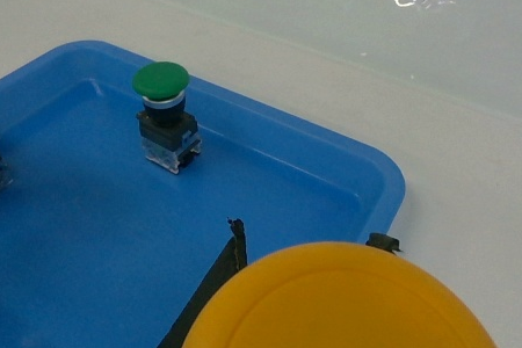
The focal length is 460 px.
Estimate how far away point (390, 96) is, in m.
0.433
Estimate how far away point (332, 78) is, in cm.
45.5
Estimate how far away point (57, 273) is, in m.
0.287
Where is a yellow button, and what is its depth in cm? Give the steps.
Pixel: (346, 341)
Opposite edges: (190, 329), (484, 329)
Apparent size = 484 − 190 = 294 px
Real size ≈ 4.4 cm
Depth = focal length × real size ÷ apparent size = 460 × 4.4 ÷ 294 = 6.9 cm
